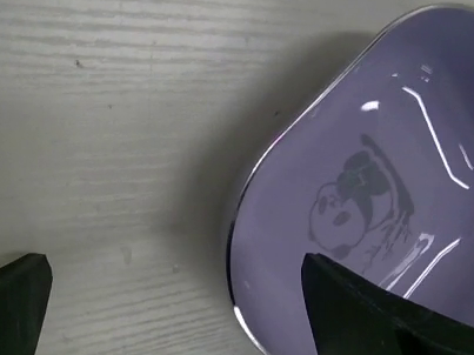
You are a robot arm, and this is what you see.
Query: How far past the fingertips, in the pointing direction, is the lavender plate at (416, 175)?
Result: Roughly 0.060 metres
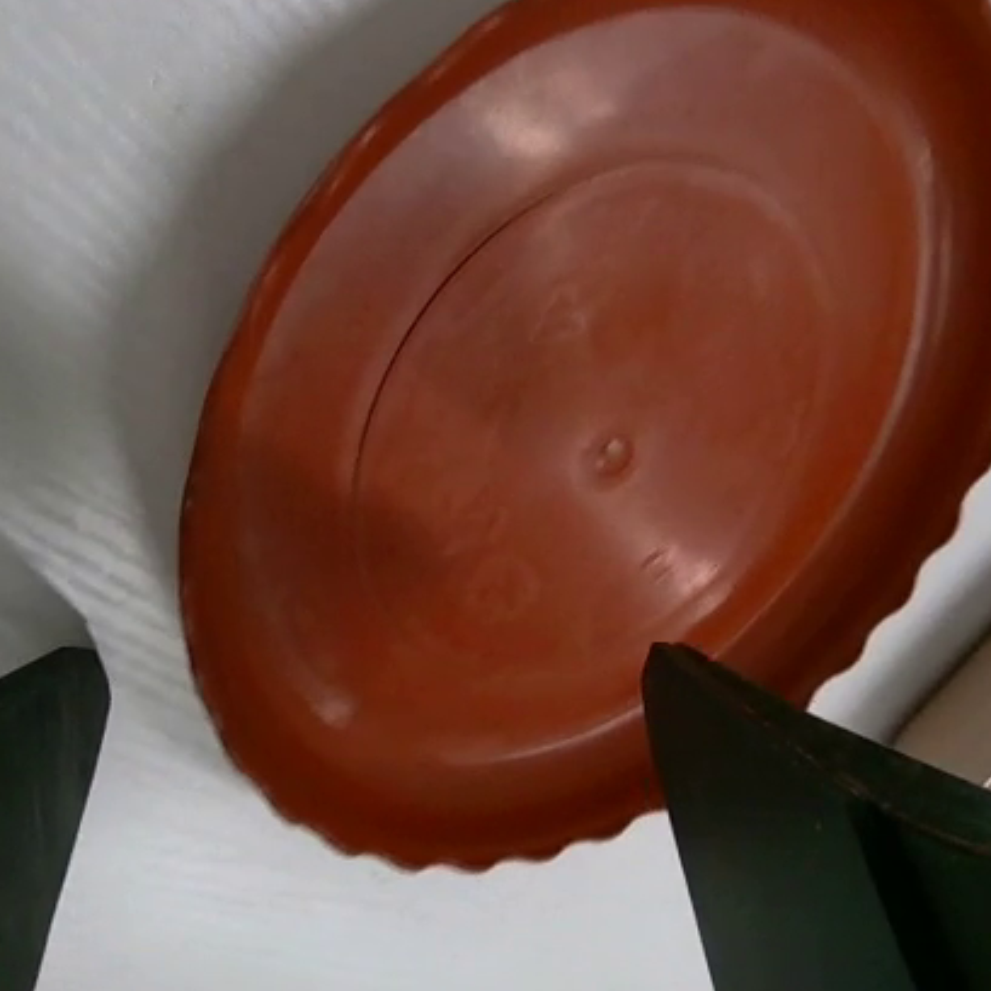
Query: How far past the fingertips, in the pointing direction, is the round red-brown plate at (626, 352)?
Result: Roughly 0.049 metres
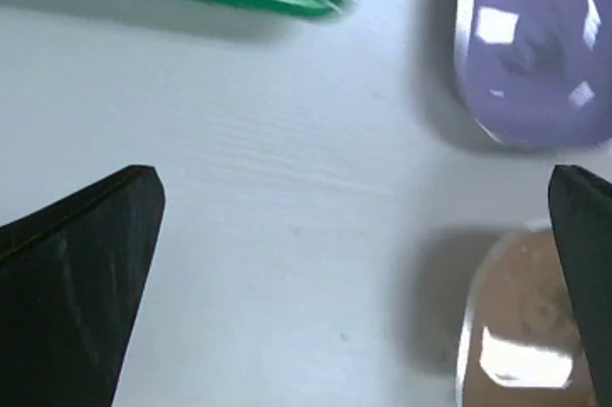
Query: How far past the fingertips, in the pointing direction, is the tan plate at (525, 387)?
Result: Roughly 0.046 metres
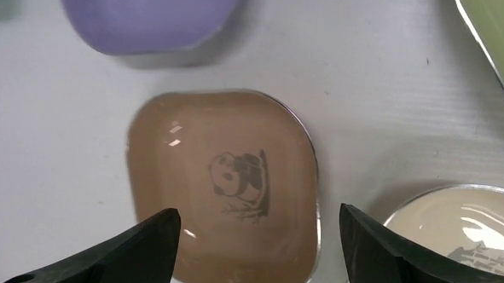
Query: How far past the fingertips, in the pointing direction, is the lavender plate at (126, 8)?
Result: Roughly 0.172 metres
